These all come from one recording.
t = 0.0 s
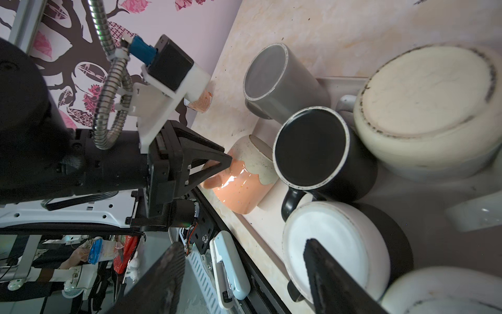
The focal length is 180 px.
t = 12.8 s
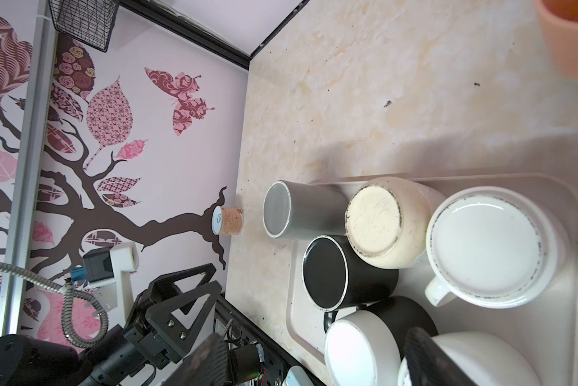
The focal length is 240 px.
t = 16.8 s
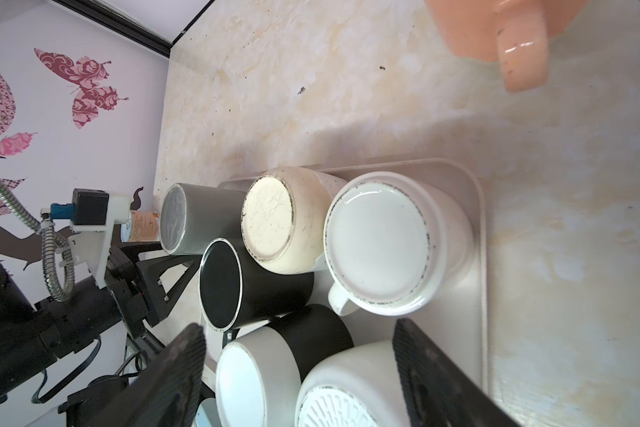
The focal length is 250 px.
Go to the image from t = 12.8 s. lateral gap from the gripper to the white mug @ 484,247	right by 12.4 cm
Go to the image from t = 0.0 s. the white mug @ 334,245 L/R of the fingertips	right
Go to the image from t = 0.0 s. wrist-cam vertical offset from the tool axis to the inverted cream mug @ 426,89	up by 6.7 cm
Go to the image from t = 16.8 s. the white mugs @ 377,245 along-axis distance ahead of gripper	6.1 cm
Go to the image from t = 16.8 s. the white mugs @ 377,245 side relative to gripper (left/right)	right
